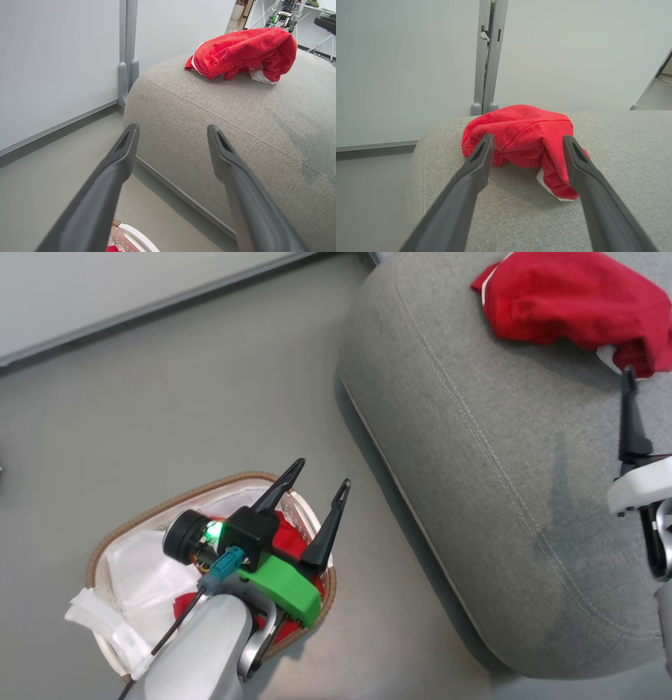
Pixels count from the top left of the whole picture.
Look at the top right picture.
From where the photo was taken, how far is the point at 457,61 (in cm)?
57.0

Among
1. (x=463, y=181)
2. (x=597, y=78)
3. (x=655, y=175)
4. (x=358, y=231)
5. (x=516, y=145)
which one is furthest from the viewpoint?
(x=597, y=78)

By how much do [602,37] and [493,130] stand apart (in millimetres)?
733

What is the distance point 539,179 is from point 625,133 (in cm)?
30.2

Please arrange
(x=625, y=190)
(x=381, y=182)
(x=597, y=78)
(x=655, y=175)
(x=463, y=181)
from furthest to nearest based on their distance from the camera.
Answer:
(x=597, y=78) → (x=381, y=182) → (x=655, y=175) → (x=625, y=190) → (x=463, y=181)

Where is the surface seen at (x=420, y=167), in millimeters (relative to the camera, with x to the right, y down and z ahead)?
(-139, 69, 301)

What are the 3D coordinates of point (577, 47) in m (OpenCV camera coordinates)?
(0.299, -0.319, 0.665)

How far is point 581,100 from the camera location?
866mm

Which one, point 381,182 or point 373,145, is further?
point 373,145

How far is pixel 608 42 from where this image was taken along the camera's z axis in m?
0.693

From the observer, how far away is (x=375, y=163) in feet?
2.153

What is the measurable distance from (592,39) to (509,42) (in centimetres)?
36.0

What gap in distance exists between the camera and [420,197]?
25.4 centimetres

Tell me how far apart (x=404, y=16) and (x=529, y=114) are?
0.462 m

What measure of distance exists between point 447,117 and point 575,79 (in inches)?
22.81

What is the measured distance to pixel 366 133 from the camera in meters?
0.622

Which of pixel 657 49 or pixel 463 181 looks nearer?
pixel 463 181

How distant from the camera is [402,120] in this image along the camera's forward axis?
63.6 centimetres

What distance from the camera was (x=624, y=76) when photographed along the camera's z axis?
85.5 cm

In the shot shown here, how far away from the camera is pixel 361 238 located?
0.465m

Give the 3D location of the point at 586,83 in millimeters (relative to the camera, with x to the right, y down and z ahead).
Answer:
(405, -209, 801)

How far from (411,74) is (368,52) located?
11.3 cm

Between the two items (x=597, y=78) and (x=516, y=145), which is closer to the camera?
(x=516, y=145)
